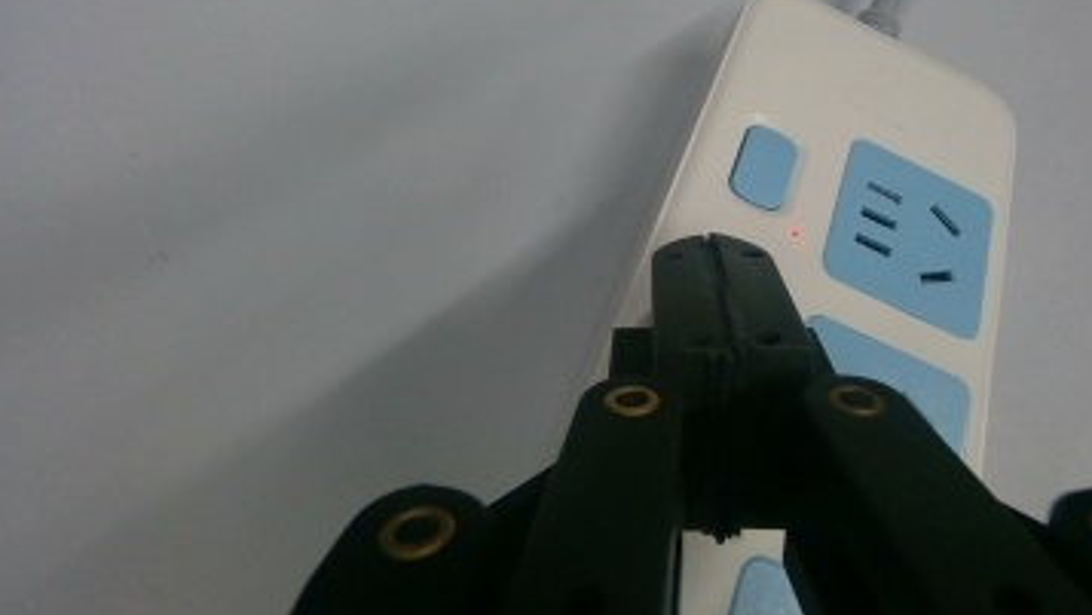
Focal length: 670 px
1. How far does the blue switch lie from the point of view of this shot? Report lengths in centimeters.
12.9 centimetres
2. How far is the small red light from where the picture was taken? Report lengths in centimeters.
12.5 centimetres
3. If I'm looking through this camera, how far away is the power strip? Report lengths in centimeters.
14.3 centimetres
4. how wide the blue switch is? Report lengths in centimeters.
1.2 centimetres
